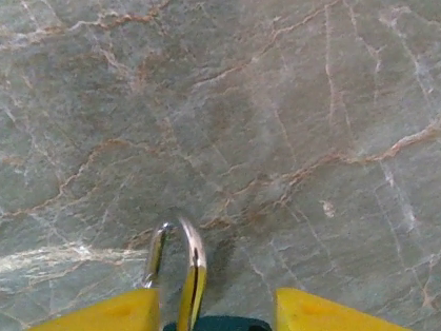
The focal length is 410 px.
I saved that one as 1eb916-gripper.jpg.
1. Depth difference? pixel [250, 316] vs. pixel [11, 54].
3.1 cm
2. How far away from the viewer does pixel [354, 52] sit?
9.7 cm
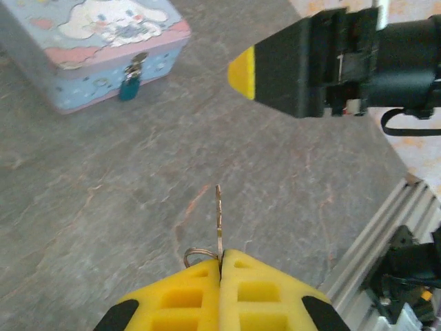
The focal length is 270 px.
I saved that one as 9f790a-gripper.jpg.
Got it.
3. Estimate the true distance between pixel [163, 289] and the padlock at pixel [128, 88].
28.8 cm
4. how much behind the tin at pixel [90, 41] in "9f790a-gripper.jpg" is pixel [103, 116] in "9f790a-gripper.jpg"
5.9 cm
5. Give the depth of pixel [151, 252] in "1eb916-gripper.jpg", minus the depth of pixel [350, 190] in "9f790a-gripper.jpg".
-37.9 cm
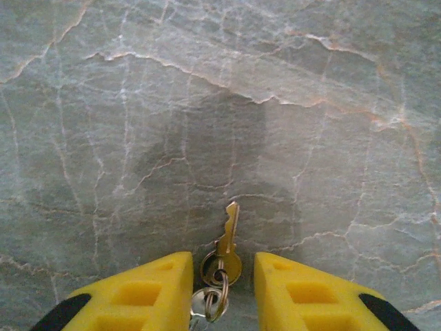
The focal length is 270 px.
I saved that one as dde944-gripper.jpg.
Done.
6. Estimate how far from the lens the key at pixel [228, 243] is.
9.2 cm
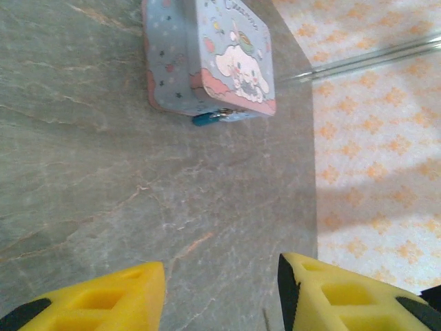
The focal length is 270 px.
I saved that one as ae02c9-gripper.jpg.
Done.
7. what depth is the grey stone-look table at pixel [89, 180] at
22.6 cm
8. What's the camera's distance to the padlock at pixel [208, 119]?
33.9 cm
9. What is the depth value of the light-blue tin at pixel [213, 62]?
26.0 cm
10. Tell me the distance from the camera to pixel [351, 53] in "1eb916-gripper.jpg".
9.7 cm
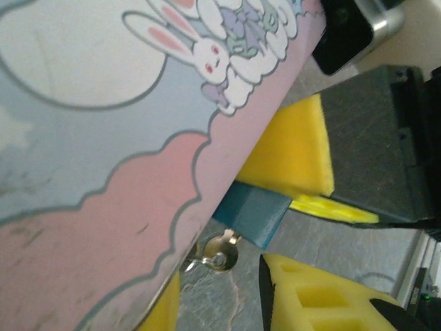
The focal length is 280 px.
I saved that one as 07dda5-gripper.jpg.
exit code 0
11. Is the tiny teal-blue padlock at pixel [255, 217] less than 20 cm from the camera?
yes
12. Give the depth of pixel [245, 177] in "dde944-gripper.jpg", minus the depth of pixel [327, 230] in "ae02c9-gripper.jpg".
-72.0 cm
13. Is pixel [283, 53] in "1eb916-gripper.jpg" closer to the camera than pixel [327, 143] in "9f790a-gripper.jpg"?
yes
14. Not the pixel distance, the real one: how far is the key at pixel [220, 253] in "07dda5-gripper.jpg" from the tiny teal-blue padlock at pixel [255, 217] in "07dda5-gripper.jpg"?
6.1 cm
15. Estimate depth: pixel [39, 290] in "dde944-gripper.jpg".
9.5 cm
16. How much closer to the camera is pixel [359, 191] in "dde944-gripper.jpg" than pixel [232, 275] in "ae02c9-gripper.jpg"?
30.5 cm
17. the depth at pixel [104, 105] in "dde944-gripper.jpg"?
8.6 cm
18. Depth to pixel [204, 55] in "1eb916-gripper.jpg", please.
9.4 cm
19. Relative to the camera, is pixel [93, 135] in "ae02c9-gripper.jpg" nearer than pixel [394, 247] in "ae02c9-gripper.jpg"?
yes
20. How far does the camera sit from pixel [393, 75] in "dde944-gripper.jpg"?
8.6 cm
